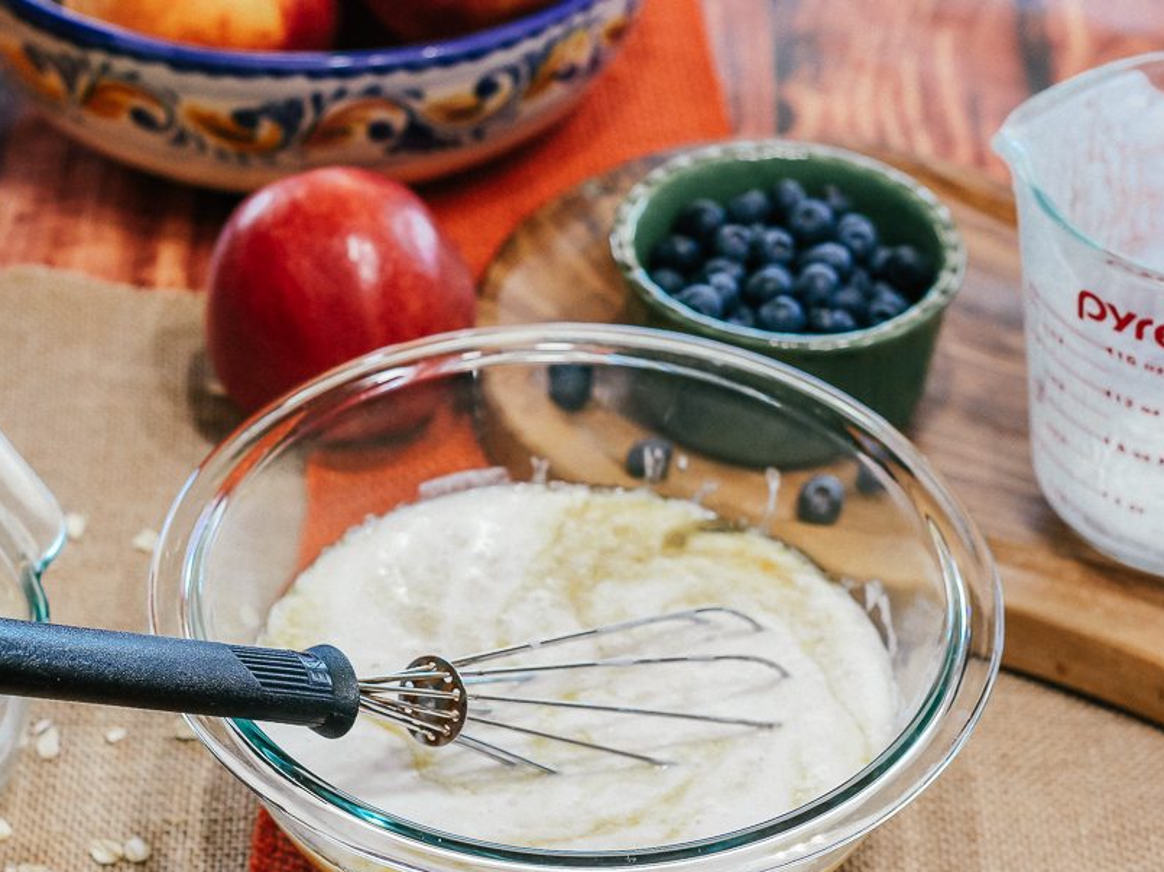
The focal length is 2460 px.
The physical width of the decorative ceramic bowl seen at (x=872, y=194) comes out to 4 in.
The width of the red apple seen at (x=327, y=281) is 3 in.
Comparing the whisk with the decorative ceramic bowl seen at (x=872, y=194), the object at greater depth is the decorative ceramic bowl.
The scene depth at the red apple seen at (x=327, y=281) is 31 in.
